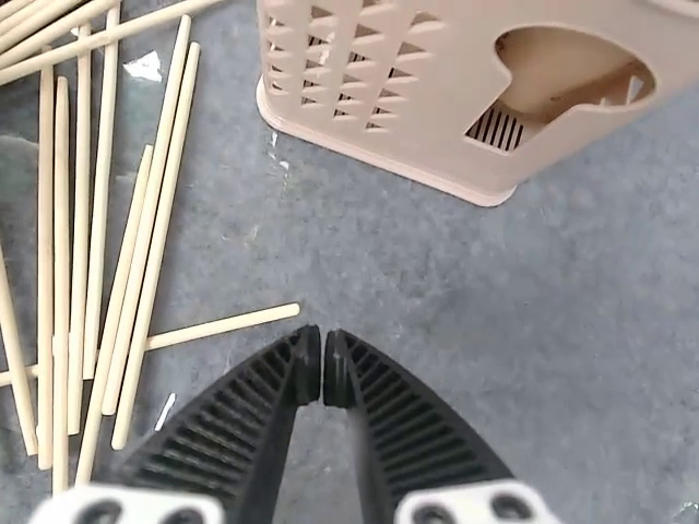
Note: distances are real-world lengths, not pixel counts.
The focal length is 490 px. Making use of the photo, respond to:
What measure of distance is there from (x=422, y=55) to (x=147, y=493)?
147mm

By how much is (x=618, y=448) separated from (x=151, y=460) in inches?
9.86

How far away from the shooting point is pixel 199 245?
0.783 ft

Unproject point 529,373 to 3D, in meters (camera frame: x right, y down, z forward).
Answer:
(0.087, 0.058, 0.255)

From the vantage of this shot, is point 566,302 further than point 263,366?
Yes

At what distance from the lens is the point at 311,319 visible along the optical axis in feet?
0.793

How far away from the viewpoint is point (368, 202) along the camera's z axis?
0.839ft

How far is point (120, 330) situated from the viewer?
0.218 meters

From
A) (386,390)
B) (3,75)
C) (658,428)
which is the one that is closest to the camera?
(386,390)

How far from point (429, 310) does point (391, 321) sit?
0.021 m

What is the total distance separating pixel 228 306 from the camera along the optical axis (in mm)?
236

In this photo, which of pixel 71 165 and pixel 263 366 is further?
pixel 71 165

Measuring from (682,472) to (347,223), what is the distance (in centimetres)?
22.1

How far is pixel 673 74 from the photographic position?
5.34 inches

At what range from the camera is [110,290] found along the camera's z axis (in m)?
0.226

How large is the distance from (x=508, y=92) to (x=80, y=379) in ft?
0.707

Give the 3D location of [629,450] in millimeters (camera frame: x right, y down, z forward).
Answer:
(141, 98, 258)

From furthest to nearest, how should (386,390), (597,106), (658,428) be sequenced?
1. (658,428)
2. (597,106)
3. (386,390)

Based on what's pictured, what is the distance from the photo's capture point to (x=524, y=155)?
20.8 cm

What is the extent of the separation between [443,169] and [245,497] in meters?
0.195

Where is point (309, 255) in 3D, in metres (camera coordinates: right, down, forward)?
(-0.026, -0.003, 0.246)

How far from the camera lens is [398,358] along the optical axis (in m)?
0.246

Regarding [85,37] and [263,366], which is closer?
[263,366]
